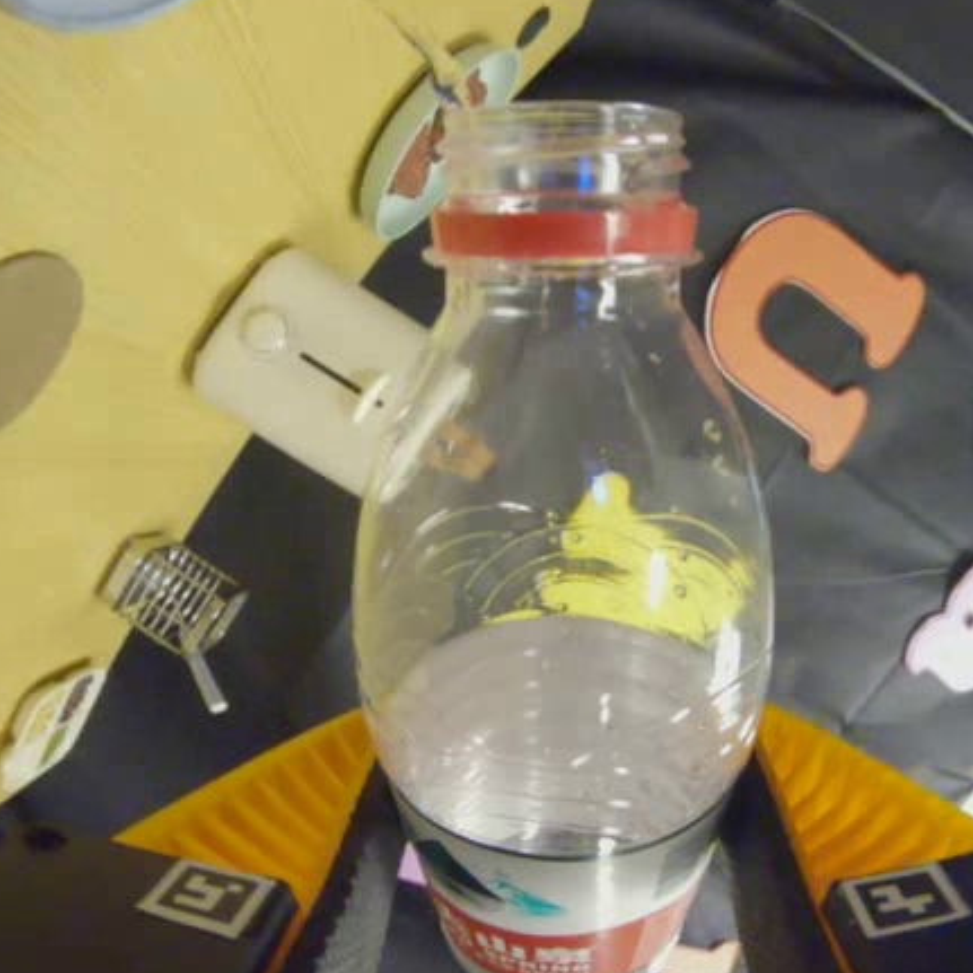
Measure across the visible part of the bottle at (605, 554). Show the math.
Real size ≈ 5.7 cm
Edge pixels: (357, 554), (768, 554)
Size in the image = 768 - 357 = 411 px
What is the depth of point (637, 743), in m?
0.092
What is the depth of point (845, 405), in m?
0.980
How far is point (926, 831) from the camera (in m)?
0.082
